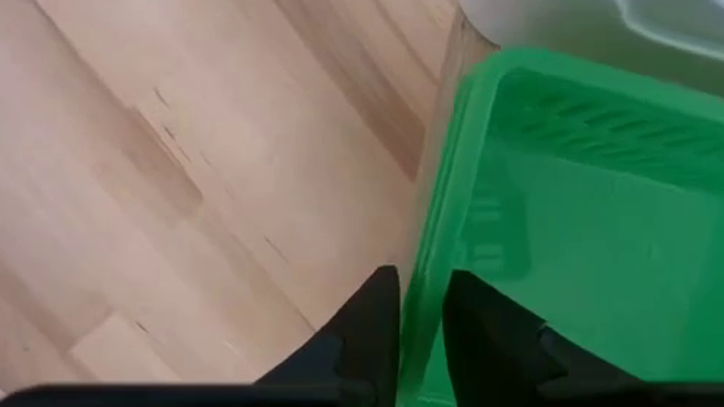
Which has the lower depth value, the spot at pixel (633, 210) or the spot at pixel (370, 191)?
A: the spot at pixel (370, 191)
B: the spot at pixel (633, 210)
B
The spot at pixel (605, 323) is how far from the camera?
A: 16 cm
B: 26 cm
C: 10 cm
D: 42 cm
A
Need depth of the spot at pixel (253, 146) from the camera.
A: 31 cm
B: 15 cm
A
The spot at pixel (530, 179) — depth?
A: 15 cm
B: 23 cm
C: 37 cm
A
